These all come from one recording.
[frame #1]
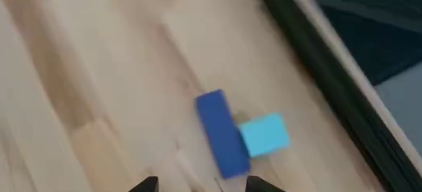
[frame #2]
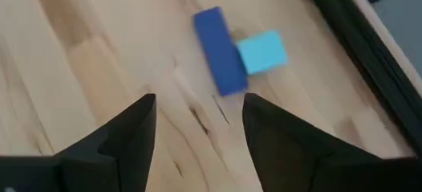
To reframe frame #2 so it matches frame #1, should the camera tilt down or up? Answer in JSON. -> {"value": "up"}
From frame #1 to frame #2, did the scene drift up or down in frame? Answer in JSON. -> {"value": "up"}
